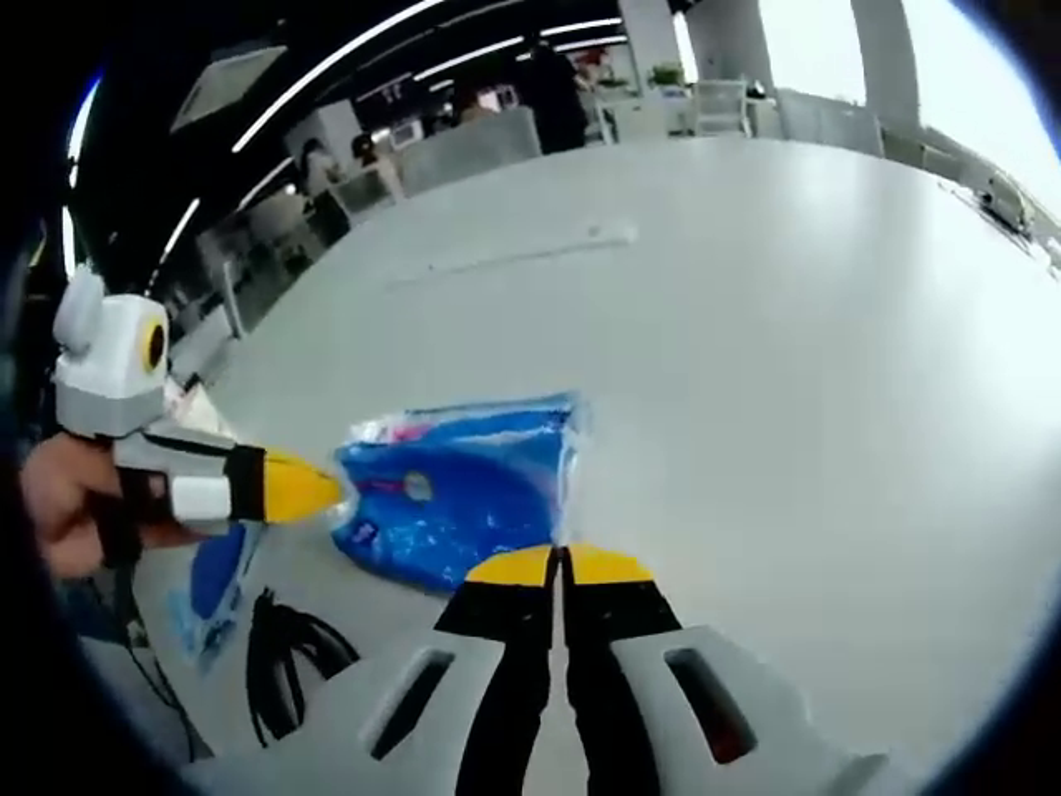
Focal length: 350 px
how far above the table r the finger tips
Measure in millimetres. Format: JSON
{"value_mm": 19}

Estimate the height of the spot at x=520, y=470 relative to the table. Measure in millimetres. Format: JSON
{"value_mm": 22}

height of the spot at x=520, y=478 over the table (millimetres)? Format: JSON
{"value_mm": 20}

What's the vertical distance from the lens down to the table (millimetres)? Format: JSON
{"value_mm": 149}

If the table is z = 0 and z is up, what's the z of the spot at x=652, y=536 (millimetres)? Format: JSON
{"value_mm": 0}

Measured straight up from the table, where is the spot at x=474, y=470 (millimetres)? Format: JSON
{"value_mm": 22}

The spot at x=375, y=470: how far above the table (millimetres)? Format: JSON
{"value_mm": 24}

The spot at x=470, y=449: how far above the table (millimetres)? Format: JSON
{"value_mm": 28}

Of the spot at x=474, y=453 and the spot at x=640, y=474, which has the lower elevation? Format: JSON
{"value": "spot at x=640, y=474"}

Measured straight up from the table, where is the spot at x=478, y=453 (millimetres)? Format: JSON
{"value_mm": 27}

